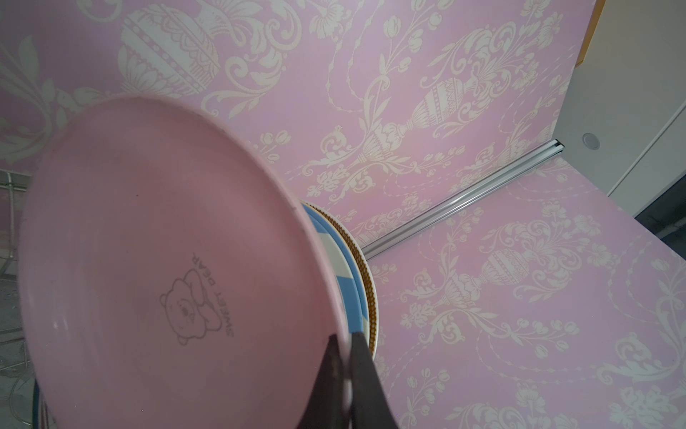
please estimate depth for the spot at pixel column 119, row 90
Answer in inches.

10.4 in

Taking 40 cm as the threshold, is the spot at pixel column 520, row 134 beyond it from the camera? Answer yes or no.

Yes

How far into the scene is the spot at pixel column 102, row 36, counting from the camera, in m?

0.230 m

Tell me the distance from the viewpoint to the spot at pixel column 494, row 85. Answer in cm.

43.6 cm

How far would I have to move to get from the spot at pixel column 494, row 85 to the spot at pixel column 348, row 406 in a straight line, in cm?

52.9 cm

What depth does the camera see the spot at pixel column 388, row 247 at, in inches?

28.2 in

